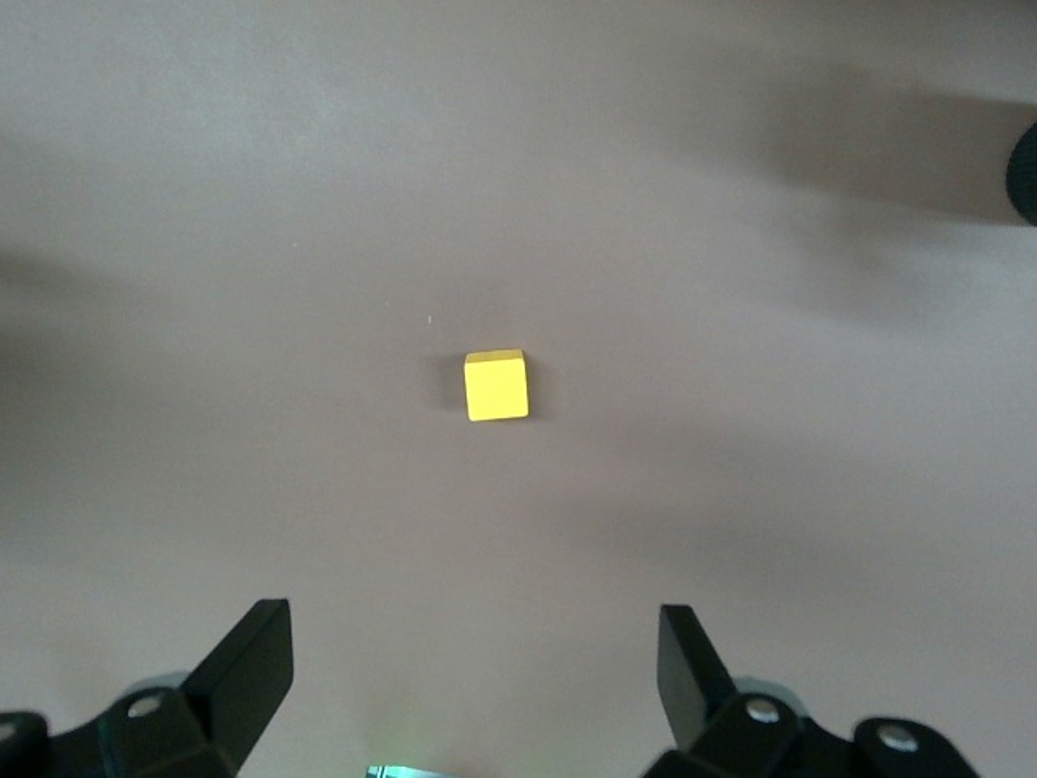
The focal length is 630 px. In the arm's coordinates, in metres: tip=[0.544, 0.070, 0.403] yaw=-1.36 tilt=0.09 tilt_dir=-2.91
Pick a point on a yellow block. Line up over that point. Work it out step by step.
Yellow block: pixel (495, 373)
Spot straight below the gripper: (504, 375)
Gap right in the picture: about -0.008 m
Gap up in the picture: about 0.002 m
Picture right, in the arm's axes = (cos(yaw), sin(yaw)) = (cos(-1.36), sin(-1.36)) = (0.209, -0.978)
Picture up, in the arm's axes = (-sin(yaw), cos(yaw)) = (0.978, 0.209)
Move = gap right * picture right + gap up * picture up = -0.008 * (0.209, -0.978) + 0.002 * (0.978, 0.209) = (0.000, 0.008) m
Target = tip + move = (0.544, 0.070) + (0.000, 0.008) = (0.544, 0.078) m
Length of the move = sqrt(0.000^2 + 0.008^2) = 0.008 m
Lined up already (within 0.02 m)? 0.008 < 0.02, so yes
